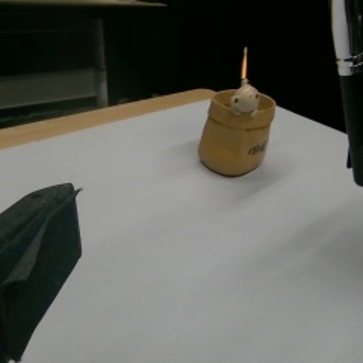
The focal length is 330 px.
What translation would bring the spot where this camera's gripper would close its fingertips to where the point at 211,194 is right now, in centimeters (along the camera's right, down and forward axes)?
(1.5, 0.7, 22.9)

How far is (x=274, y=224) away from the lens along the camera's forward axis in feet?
1.00

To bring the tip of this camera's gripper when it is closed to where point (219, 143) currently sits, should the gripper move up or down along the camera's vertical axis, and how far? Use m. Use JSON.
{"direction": "up", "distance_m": 0.048}

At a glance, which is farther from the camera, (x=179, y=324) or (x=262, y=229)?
(x=262, y=229)

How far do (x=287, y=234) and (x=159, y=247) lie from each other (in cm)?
11.8

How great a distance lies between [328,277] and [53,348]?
204 mm

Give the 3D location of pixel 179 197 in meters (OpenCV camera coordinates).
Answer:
(-0.002, 0.016, 0.333)

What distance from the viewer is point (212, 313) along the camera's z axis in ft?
0.73

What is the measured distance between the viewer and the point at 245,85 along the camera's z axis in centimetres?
32.0

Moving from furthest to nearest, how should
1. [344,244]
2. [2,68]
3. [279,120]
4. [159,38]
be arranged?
[159,38]
[2,68]
[279,120]
[344,244]

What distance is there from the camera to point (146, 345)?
20.2cm

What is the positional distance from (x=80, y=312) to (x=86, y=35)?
5.658 feet

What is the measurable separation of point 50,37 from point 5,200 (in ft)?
5.01

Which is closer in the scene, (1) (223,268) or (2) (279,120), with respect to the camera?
(1) (223,268)

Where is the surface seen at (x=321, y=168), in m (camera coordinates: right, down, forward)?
(0.176, -0.016, 0.402)

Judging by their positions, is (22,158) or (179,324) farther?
(22,158)

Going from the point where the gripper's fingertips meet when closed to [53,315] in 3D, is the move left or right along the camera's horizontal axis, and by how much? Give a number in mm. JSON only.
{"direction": "left", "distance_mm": 99}

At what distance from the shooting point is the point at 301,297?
0.24m

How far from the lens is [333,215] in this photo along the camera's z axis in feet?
1.07

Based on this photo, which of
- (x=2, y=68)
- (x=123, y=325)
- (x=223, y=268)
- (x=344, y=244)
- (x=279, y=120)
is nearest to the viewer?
(x=123, y=325)

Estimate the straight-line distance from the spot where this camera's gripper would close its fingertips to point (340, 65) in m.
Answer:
0.10

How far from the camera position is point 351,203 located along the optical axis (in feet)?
1.13

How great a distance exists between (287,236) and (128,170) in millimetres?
185

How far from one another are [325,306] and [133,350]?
0.14 m

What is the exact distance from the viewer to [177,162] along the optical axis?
39.2cm

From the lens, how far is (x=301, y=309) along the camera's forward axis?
0.755 feet

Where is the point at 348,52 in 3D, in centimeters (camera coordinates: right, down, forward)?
(7.8, -6.1, 14.9)
